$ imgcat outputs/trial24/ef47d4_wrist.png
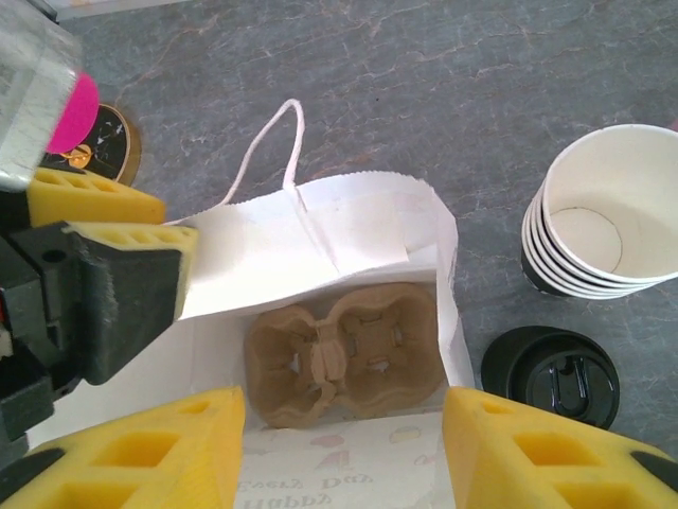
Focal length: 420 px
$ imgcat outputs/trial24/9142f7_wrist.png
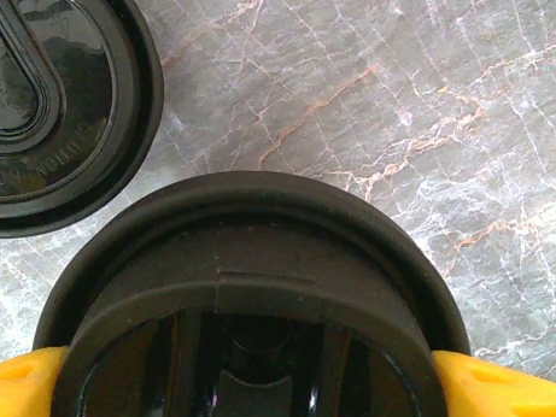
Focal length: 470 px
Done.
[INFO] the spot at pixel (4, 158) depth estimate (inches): 4.8
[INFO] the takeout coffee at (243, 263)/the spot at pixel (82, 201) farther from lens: spot at pixel (82, 201)
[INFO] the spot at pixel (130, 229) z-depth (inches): 3.3
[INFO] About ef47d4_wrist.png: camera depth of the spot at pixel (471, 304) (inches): 15.5
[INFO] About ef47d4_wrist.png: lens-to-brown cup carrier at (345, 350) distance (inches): 14.9
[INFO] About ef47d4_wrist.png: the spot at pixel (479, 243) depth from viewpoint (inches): 16.0
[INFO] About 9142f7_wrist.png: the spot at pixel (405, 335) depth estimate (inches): 2.8
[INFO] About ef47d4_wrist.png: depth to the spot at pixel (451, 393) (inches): 3.5
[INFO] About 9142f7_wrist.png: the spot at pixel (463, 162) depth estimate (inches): 7.8
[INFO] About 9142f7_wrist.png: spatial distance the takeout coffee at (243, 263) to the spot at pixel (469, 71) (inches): 6.2
